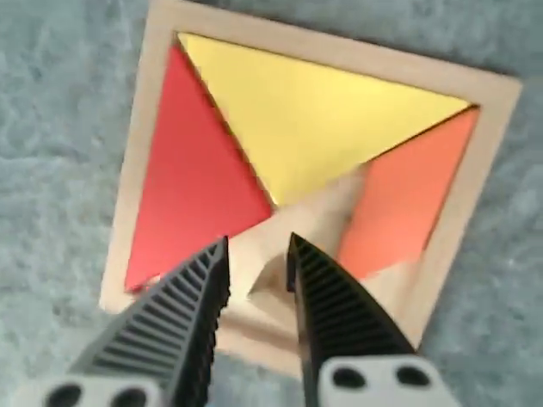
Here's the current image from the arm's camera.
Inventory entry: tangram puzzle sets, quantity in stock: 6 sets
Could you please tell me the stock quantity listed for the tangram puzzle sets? 6 sets
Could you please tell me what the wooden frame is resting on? A mottled grey surface
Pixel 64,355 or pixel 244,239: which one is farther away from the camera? Farther: pixel 64,355
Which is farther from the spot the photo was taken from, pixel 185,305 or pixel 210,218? I'd go with pixel 210,218.
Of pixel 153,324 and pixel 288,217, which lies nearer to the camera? Pixel 153,324, by the look of it.
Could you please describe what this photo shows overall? A light wooden frame sits on a mottled grey surface, holding a few flat coloured shapes like a partly filled tangram puzzle. There are red and yellow triangles and an orange four-sided piece, with some of the frame's base left uncovered. The dark ridged fingers of a gripper reach in from the bottom of the view.
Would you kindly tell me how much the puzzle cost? I'm sorry, but the photo can't tell me its price.
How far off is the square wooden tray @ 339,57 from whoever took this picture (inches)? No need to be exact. That's 5 in.
